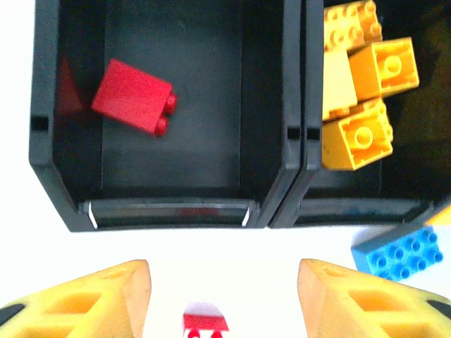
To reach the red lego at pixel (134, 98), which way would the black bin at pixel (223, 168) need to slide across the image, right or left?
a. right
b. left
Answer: b. left
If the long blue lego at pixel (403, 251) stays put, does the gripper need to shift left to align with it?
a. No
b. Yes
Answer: a. No
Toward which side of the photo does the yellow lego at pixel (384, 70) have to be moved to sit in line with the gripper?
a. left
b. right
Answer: a. left
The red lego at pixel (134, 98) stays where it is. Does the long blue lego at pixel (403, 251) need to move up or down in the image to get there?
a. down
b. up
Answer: b. up
